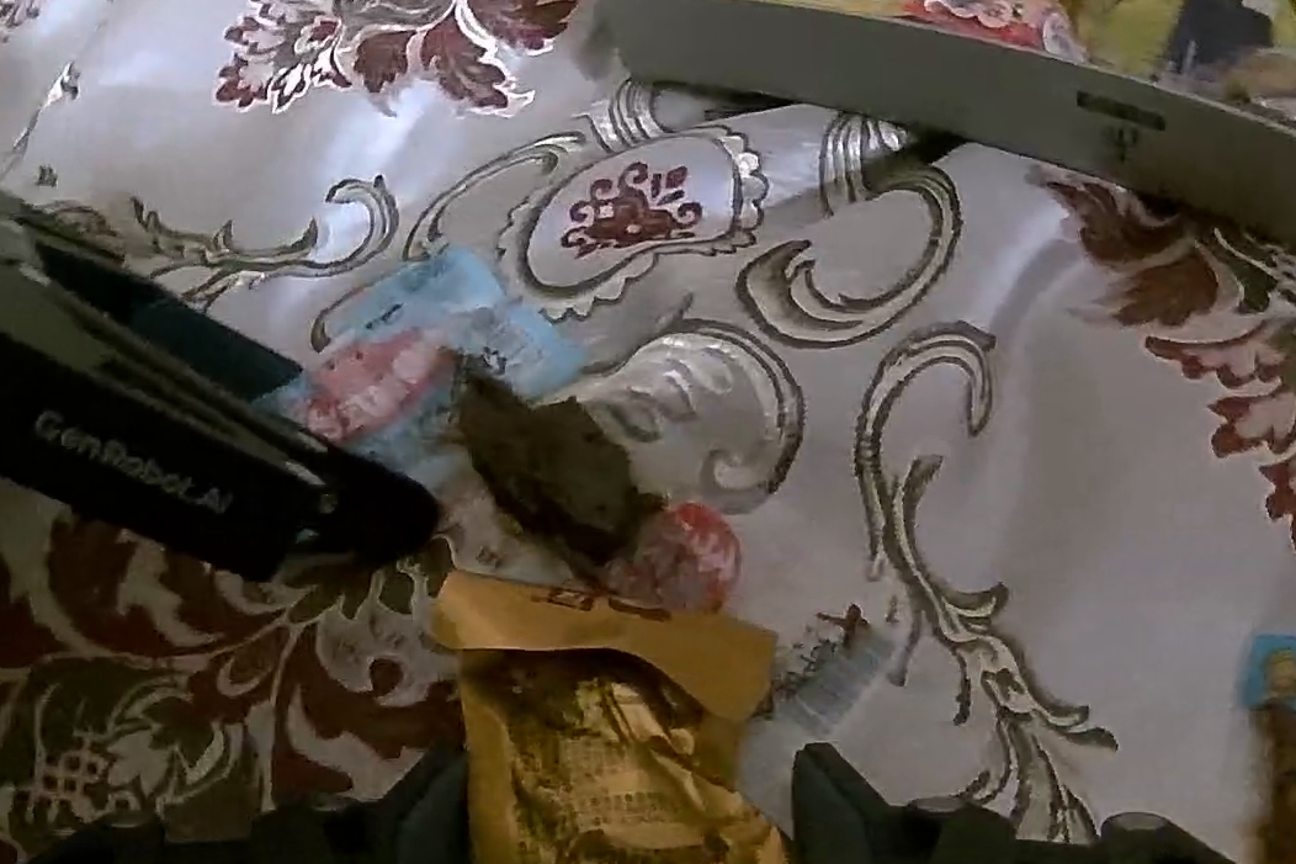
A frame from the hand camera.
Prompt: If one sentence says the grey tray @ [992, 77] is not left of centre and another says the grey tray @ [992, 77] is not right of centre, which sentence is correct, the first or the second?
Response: the first

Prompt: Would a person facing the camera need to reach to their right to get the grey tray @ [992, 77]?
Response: no

